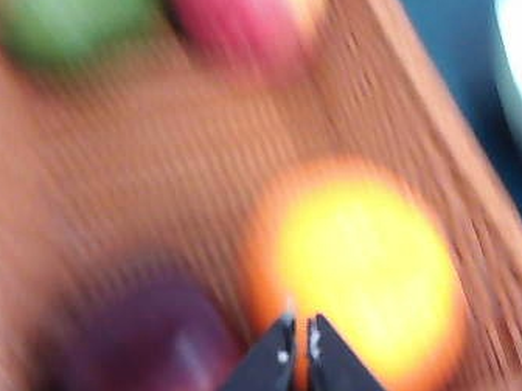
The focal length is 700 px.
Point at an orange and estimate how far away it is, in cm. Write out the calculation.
Position in the image: (344, 245)
Opposite edges: (242, 260), (461, 297)
Apparent span = sqrt((461 - 242)**2 + (297 - 260)**2) = 222 px
Real span ~ 8.1 cm
Depth = focal length * real span / apparent span = 700 * 8.1 / 222 = 25.5 cm
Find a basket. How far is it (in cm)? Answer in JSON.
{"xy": [55, 177], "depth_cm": 31.3}
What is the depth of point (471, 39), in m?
0.43
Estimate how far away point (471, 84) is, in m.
0.40
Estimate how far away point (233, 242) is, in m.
0.31
